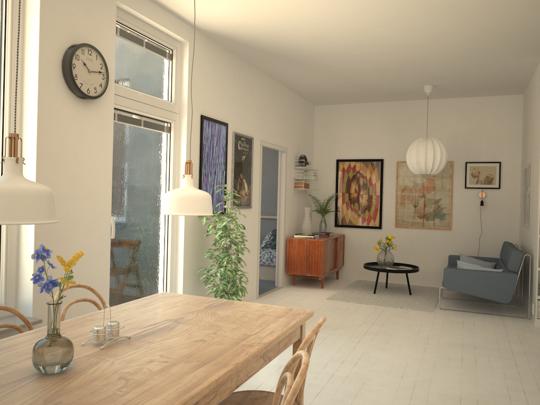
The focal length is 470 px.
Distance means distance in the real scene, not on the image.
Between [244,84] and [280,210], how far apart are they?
2039mm

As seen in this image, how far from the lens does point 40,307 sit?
9.64ft

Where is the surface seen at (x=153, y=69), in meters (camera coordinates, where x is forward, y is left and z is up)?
(4.10, 1.02, 1.14)

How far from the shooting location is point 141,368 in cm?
147

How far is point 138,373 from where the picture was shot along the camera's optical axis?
4.71ft

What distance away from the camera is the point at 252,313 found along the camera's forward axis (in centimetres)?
220

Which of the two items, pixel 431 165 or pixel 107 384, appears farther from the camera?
pixel 431 165

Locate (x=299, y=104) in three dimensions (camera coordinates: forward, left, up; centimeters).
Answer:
(728, -46, 147)

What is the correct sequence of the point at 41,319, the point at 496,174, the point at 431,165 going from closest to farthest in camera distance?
the point at 41,319 < the point at 431,165 < the point at 496,174

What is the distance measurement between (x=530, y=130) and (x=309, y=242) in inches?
126

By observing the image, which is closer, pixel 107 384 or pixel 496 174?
pixel 107 384

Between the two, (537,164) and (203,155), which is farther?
(537,164)

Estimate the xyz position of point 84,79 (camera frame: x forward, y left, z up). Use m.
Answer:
(3.13, 1.24, 0.80)

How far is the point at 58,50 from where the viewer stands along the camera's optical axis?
9.89 ft

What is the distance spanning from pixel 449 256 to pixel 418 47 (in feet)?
11.2

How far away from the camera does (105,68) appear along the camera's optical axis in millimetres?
3309

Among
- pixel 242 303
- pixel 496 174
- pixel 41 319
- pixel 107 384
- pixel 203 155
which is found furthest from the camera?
pixel 496 174

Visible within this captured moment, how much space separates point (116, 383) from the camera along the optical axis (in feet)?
4.43

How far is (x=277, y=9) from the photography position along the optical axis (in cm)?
396

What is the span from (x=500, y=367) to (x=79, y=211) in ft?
11.2

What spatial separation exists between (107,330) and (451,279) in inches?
185

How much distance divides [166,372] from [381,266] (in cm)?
553

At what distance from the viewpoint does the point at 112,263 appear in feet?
12.1
